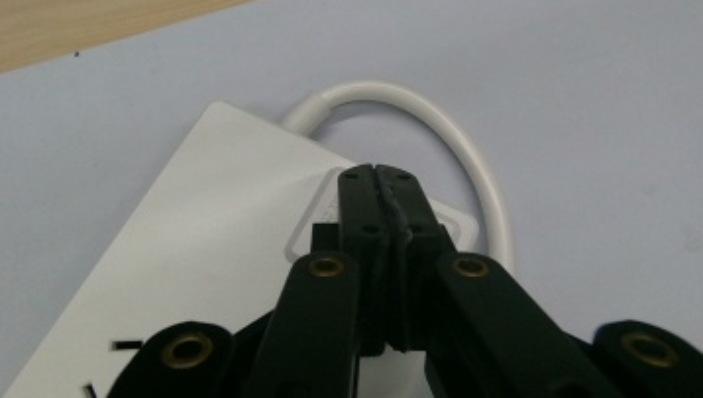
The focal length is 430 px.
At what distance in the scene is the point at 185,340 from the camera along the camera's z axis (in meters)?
0.061

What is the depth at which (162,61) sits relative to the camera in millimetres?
160

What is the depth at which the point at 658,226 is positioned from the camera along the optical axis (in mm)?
139

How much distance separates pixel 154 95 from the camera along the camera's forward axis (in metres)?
0.155

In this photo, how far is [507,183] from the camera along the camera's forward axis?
0.472ft

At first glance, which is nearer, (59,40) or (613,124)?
(613,124)

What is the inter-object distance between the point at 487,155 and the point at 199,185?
0.311 ft

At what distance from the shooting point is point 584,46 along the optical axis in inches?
6.43

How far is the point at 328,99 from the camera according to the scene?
14.5cm

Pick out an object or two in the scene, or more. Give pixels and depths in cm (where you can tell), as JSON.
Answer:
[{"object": "power strip", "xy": [195, 230], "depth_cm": 11.3}, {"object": "cable", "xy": [421, 106]}]

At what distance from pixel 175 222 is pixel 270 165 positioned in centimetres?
3.0

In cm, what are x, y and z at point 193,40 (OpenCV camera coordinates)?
(-6.1, -6.2, 16.3)

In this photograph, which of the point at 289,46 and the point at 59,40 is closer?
the point at 289,46

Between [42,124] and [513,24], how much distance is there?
181 millimetres

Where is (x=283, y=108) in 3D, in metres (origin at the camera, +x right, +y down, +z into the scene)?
(-0.025, -0.033, 0.153)

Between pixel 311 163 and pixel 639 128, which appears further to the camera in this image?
pixel 639 128

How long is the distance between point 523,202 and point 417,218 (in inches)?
2.78

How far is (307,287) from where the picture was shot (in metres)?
0.069
